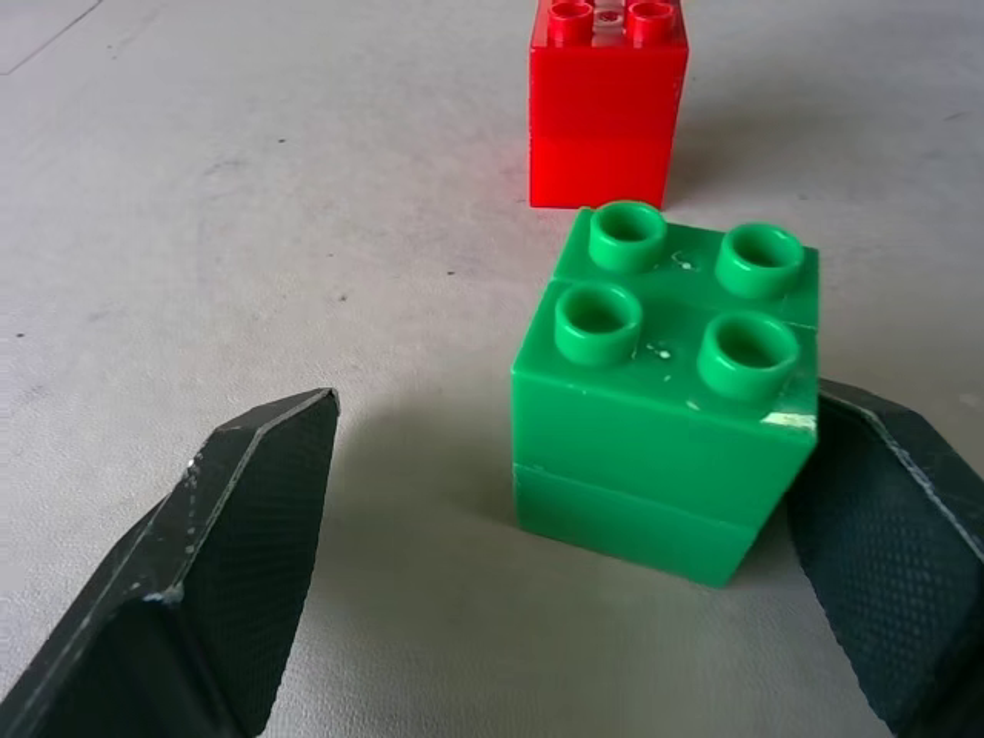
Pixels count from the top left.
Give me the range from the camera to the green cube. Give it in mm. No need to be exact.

68

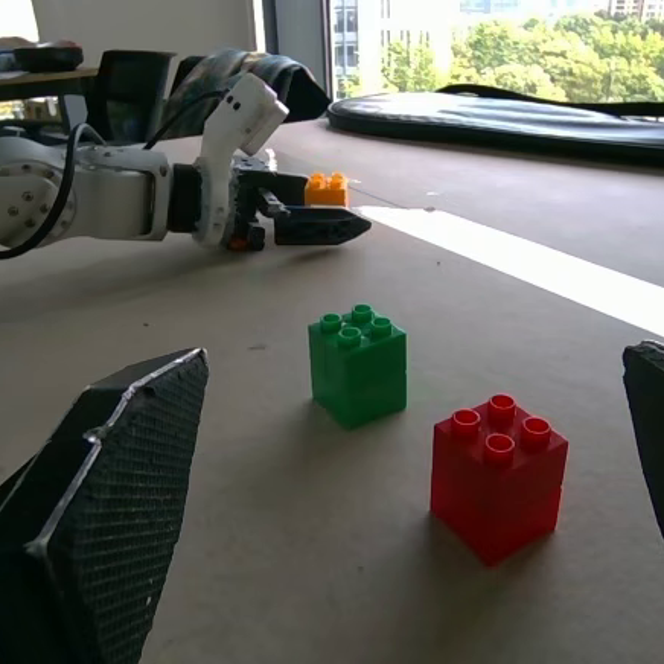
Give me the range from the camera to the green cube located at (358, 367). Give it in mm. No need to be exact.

245

